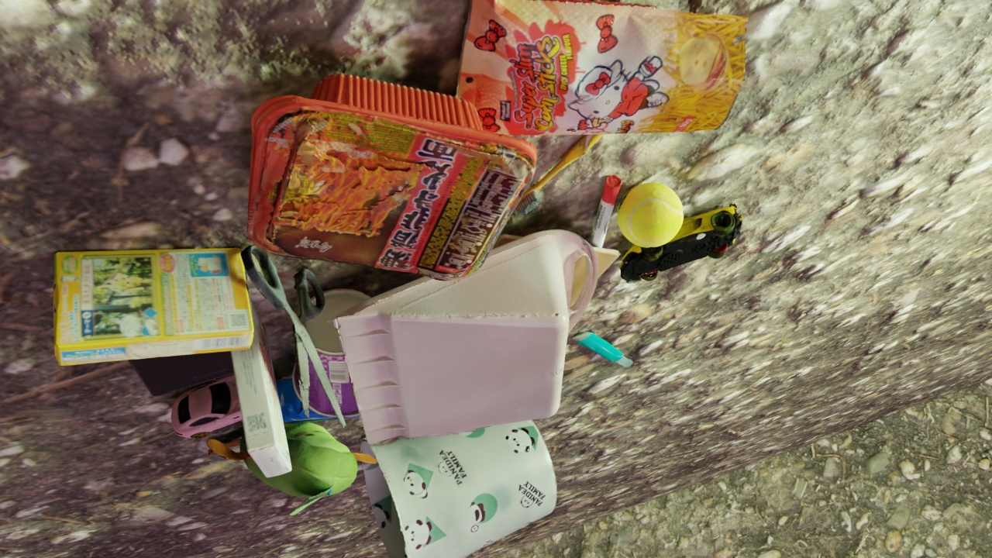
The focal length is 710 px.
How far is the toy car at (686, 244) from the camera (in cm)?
81.9
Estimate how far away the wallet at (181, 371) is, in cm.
72.3
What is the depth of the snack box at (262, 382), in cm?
66.9
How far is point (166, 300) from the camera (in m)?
0.55
